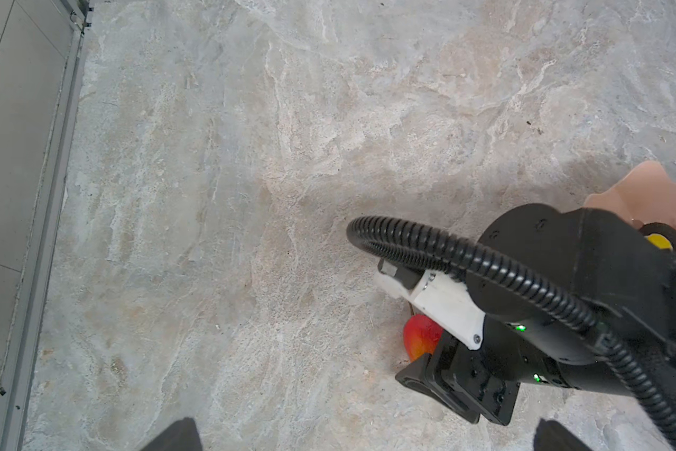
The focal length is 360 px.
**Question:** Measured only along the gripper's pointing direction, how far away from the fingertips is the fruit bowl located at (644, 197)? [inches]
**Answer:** Something like 12.2 inches.

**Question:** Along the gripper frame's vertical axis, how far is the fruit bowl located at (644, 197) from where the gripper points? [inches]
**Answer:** For the arm to point straight at the fruit bowl located at (644, 197), its up/down shift in the gripper's frame is 2.7 inches down.

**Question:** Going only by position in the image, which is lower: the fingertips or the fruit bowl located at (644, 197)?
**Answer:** The fingertips are lower in the image.

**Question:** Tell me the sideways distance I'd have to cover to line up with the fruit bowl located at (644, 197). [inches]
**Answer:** Roughly 12.5 inches right for the fruit bowl located at (644, 197).

